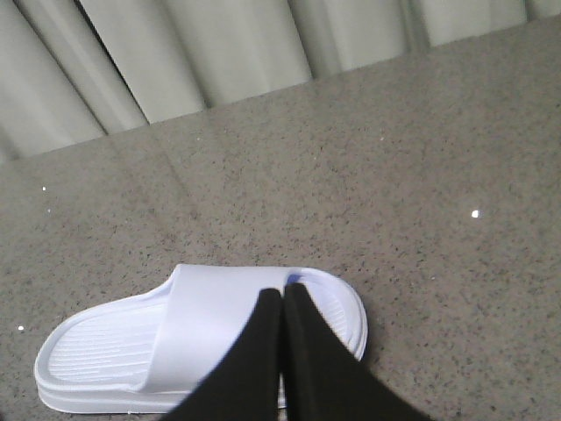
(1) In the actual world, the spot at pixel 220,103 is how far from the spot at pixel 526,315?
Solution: Approximately 52.5 cm.
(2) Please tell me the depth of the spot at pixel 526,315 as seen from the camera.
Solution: 26.2 cm, roughly.
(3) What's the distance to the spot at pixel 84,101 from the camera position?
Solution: About 66.5 cm.
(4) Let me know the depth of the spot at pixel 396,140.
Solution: 44.1 cm, roughly.
